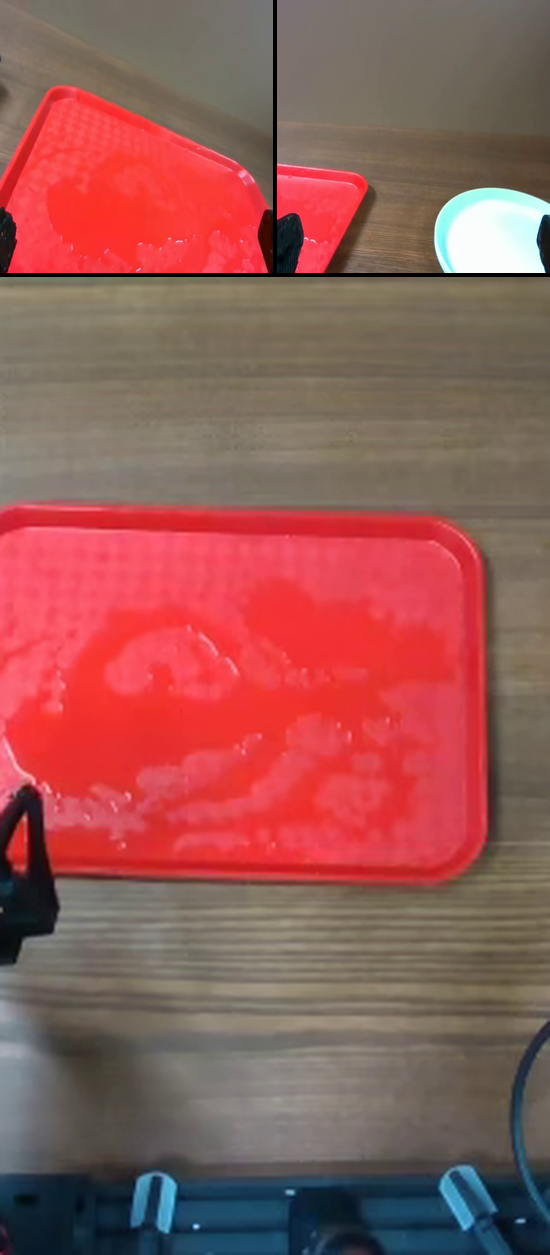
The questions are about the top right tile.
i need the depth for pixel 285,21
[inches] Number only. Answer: 22.0
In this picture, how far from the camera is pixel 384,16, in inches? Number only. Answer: 20.9
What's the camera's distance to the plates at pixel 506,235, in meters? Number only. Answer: 0.314
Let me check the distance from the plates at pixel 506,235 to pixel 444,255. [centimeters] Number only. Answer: 9.5
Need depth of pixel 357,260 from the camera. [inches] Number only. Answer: 11.3
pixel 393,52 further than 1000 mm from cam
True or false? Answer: false
